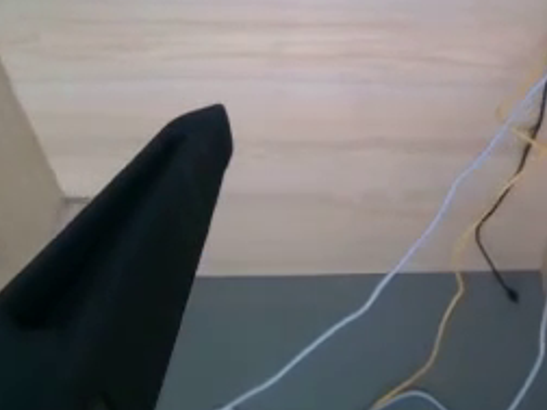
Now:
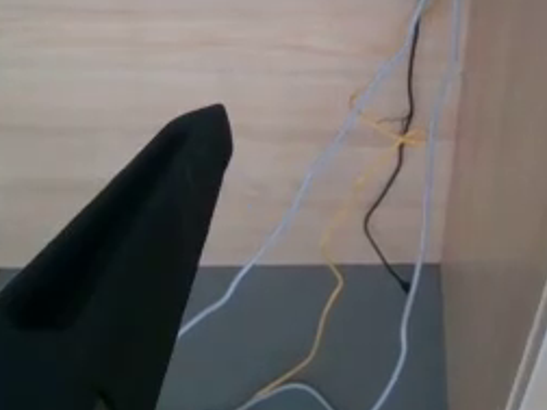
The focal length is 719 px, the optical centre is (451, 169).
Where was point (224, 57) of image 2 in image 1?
[367, 69]
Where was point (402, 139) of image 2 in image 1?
[534, 149]
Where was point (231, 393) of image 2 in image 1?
[356, 401]
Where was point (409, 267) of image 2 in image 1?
[513, 275]
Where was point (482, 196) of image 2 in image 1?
out of view
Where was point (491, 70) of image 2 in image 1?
out of view
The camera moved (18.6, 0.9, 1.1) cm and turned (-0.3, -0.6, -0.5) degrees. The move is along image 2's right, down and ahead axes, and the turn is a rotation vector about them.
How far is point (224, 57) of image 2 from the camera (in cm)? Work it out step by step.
Same point in image 1: (367, 69)
Lens distortion: small
With the camera's turn undone = (367, 69) rotated by (0.3, 0.6, 0.5) degrees = (375, 65)
Parallax in x = 375 − 224 = 151 px
Pixels from centre = 375 − 451 = -76 px
Depth = (focal length × move right − pixels from centre × move ahead) ÷ parallax = (719 × 18.6 − (-76) × 1.1) ÷ 151 = (13373.4 − (-83.6)) ÷ 151 = 13457 ÷ 151 = 89.1 cm
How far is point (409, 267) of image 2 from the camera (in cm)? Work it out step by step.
Same point in image 1: (513, 275)
Lens distortion: small
With the camera's turn undone = (513, 275) rotated by (0.3, 0.6, 0.5) degrees = (520, 272)
Parallax in x = 520 − 409 = 111 px
Pixels from centre = 520 − 451 = 69 px
Depth = (focal length × move right − pixels from centre × move ahead) ÷ parallax = (719 × 18.6 − 69 × 1.1) ÷ 111 = (13373.4 − 75.9) ÷ 111 = 13297.5 ÷ 111 = 119.8 cm
